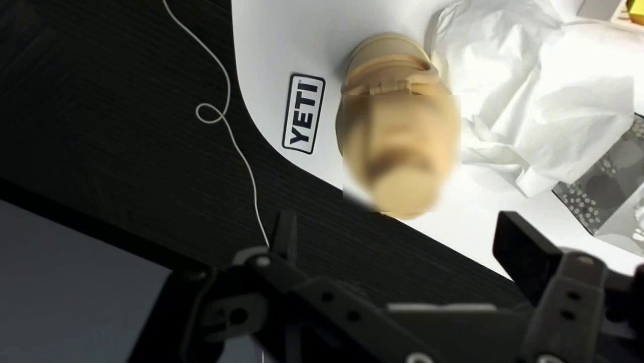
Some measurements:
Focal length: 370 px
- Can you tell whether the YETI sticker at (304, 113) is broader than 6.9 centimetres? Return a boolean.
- false
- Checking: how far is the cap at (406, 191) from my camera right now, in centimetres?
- 21.3 centimetres
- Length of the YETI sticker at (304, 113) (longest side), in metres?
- 0.100 metres
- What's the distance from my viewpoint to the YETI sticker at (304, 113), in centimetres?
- 46.6 centimetres
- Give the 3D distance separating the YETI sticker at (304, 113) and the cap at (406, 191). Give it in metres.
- 0.279 metres
